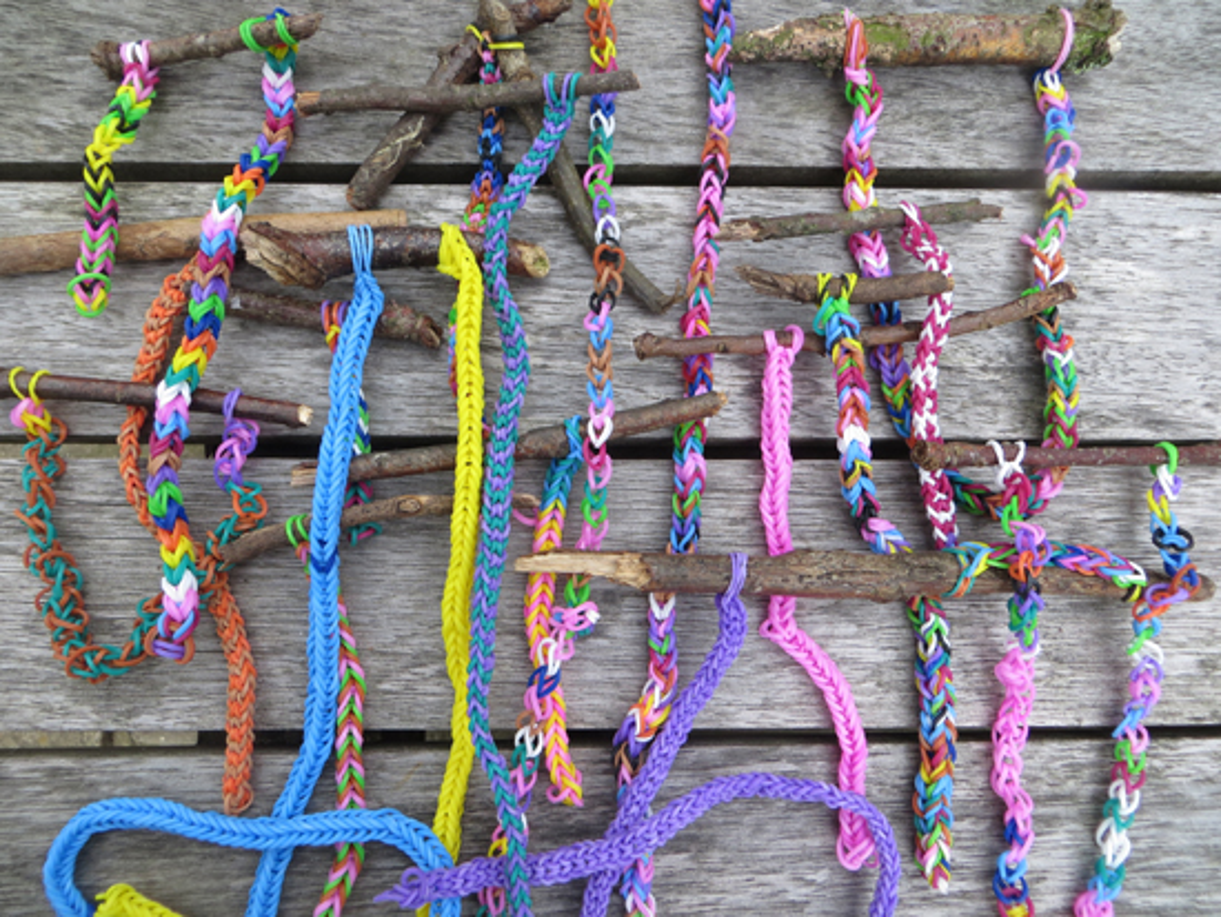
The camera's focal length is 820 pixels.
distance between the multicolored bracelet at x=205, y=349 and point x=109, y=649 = 8.7 cm.
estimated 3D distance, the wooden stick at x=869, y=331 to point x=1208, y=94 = 14.9 cm.
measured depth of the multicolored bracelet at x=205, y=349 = 23.0 cm.
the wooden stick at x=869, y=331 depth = 24.5 cm.
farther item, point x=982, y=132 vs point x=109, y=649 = Point x=982, y=132.
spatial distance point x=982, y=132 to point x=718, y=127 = 8.9 cm.
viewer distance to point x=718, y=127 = 25.6 cm.
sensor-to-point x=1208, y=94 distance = 27.2 cm.
